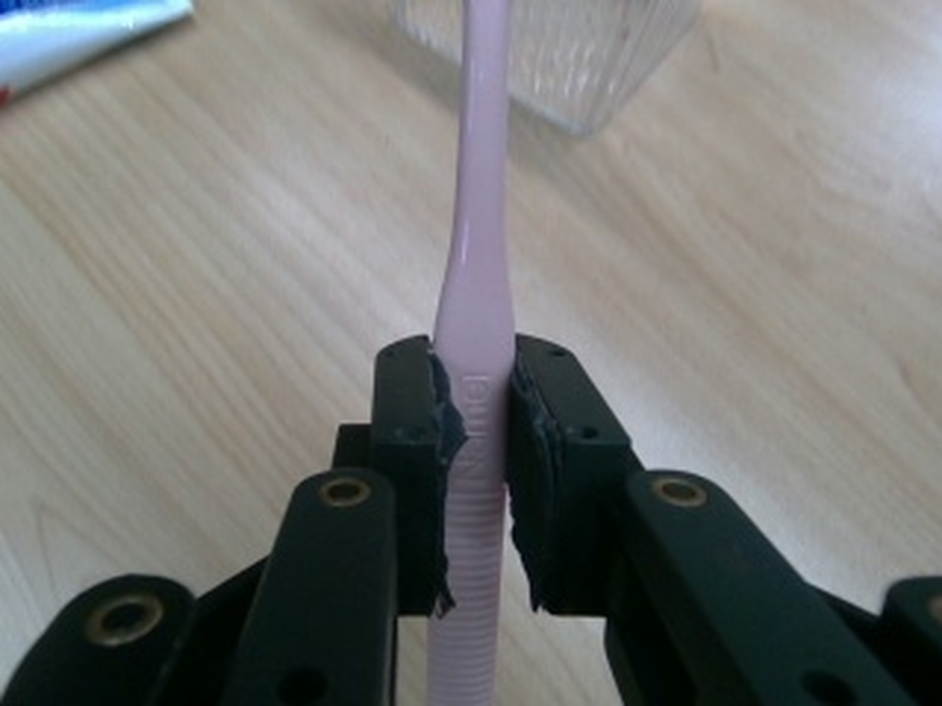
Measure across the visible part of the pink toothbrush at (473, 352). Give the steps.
True size ≈ 1.1 cm
Edges: (436, 352), (513, 353)
Size in pixels = √((513 - 436)² + (353 - 352)²) = 77 px
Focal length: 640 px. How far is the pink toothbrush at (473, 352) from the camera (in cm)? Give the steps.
Distance = focal length × true size / size in pixels = 640 × 1.1 / 77 = 9.1 cm
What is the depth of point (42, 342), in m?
0.222
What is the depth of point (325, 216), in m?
0.231
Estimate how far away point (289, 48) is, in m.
0.256
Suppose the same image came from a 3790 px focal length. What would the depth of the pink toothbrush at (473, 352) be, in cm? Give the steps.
Distance = focal length × true size / size in pixels = 3790 × 1.1 / 77 = 54.1 cm
